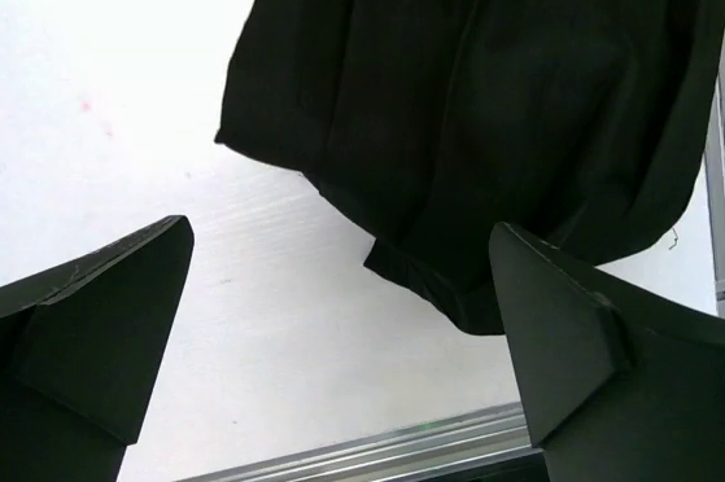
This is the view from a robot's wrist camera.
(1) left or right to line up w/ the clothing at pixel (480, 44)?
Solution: It's right for the clothing at pixel (480, 44).
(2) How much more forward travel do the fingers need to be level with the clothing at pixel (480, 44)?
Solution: Approximately 18 cm.
